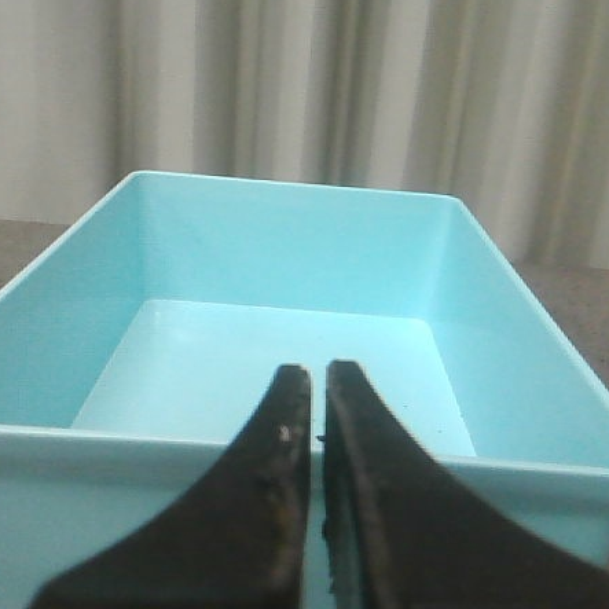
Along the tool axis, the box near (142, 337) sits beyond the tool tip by 31.8 centimetres.
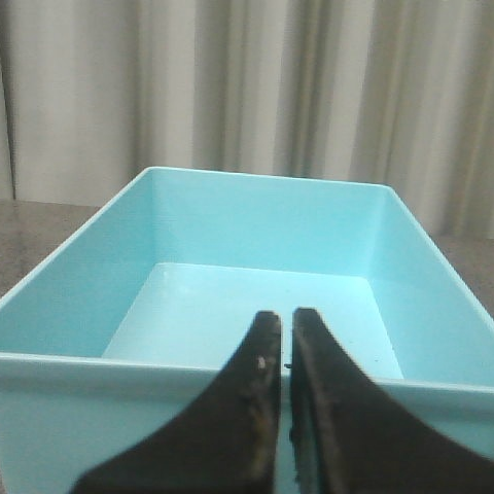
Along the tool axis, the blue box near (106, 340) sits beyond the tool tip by 22.8 centimetres.
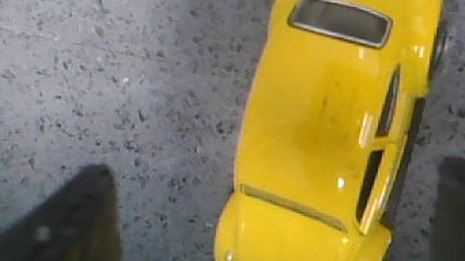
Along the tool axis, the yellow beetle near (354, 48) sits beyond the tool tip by 5.6 centimetres.
